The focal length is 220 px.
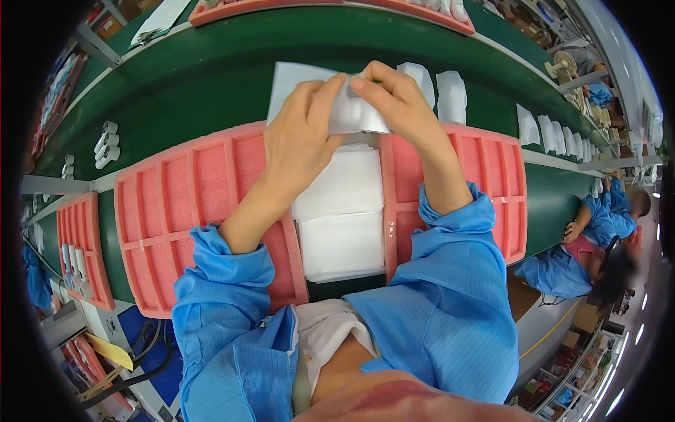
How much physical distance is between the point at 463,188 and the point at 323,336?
267 millimetres

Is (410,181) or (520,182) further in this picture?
(520,182)

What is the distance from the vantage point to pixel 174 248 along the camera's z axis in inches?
11.80

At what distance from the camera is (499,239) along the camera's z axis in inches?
17.80

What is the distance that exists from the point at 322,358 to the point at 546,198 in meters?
0.85

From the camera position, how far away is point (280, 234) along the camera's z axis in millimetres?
347

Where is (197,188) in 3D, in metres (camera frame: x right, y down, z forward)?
(-0.267, -0.041, 0.311)

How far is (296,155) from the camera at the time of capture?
21.1 centimetres

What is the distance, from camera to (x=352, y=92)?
0.19 m

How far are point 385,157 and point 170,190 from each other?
413 millimetres

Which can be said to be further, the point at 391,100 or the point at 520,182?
the point at 520,182

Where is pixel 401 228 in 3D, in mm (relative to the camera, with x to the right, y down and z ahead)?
(100, 32, 397)

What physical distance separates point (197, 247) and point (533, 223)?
0.90 metres

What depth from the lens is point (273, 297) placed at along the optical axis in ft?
1.12

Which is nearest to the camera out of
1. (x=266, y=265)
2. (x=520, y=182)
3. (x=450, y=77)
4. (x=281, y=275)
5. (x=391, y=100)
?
(x=391, y=100)

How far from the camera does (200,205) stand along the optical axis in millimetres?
317

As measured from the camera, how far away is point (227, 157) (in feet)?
1.02

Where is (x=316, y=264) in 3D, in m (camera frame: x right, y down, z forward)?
(-0.057, 0.091, 0.363)

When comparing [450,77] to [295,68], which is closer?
[295,68]

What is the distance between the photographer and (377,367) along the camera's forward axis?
0.16m

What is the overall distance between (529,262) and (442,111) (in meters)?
0.89

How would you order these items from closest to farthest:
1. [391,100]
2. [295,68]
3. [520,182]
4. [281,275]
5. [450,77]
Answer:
1. [391,100]
2. [295,68]
3. [281,275]
4. [450,77]
5. [520,182]

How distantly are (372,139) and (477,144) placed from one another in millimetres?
260
